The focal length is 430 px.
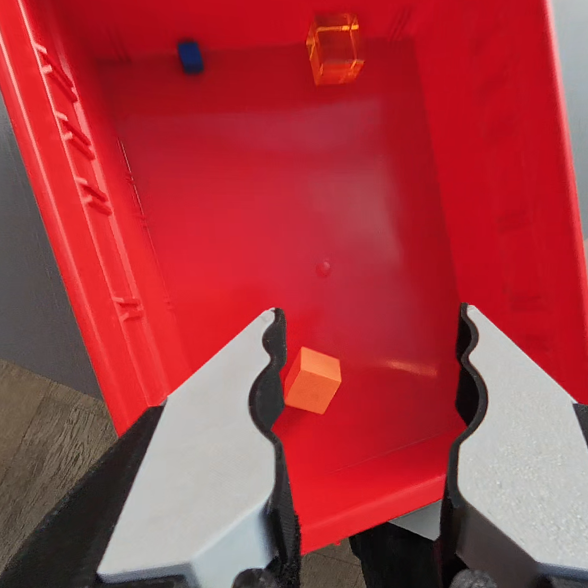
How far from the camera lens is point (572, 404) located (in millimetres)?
79

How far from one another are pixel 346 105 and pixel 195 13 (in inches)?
3.56

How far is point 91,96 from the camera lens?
24.0 cm

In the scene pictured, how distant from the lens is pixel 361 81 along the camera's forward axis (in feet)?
0.923

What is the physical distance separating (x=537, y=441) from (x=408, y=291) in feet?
0.706

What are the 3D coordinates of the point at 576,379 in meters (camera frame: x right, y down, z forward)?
(0.151, 0.046, 0.199)

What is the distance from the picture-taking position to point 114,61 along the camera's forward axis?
0.268 m

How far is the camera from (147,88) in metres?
0.269

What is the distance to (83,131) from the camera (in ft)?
0.704

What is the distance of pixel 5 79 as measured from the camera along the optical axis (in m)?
0.165

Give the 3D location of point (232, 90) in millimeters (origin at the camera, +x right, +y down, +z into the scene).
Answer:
(-29, -113, 273)

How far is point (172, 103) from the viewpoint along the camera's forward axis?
27.0 cm

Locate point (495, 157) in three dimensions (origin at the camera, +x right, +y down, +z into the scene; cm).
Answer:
(11.4, -7.5, 23.2)

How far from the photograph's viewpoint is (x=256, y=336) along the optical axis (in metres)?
0.119
